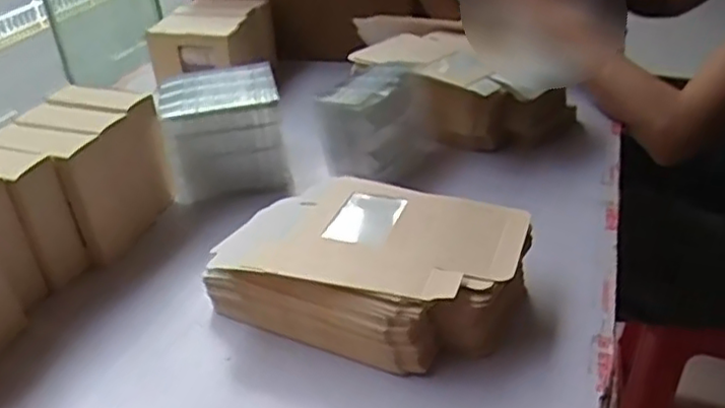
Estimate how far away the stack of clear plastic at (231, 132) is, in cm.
64.4
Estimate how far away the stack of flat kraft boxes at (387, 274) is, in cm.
48.3
